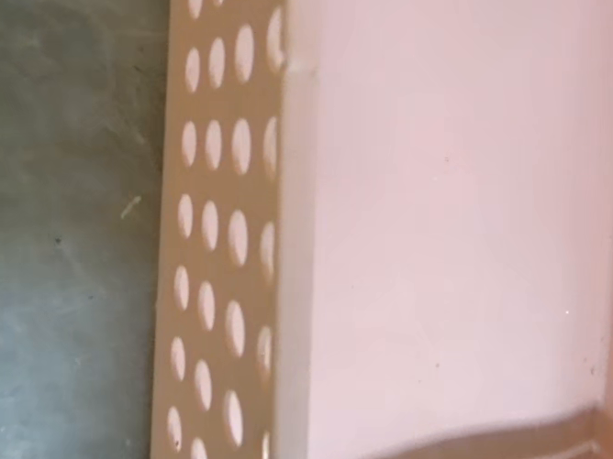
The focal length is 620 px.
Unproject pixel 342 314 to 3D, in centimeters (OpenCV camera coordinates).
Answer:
(1.0, 2.3, 18.7)

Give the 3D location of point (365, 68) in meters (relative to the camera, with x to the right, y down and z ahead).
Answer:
(0.017, -0.045, 0.177)

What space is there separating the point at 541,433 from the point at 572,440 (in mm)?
19

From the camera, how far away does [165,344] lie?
14.8cm

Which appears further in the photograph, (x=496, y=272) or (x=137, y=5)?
(x=496, y=272)

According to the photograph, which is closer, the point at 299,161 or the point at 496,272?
the point at 299,161

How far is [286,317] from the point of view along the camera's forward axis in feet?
0.282

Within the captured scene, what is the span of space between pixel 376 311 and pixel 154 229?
0.074 metres

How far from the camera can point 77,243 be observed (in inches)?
5.90

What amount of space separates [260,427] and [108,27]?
0.101 m

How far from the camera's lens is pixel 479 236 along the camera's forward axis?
21.3 cm

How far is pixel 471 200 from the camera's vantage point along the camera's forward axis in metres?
0.208

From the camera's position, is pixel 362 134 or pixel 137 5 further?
pixel 362 134

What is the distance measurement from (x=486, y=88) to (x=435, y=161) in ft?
0.100

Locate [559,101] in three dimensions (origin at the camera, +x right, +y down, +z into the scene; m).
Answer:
(0.090, -0.044, 0.223)

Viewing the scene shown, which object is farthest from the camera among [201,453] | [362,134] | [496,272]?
[496,272]

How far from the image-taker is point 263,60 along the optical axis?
0.089 metres

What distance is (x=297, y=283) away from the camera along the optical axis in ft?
0.282

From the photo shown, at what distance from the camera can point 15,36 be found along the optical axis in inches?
5.31

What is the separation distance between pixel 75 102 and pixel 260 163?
75mm

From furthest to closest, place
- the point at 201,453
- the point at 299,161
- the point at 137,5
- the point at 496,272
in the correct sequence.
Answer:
the point at 496,272
the point at 137,5
the point at 201,453
the point at 299,161

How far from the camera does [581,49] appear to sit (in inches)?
8.90

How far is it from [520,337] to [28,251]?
0.171 metres
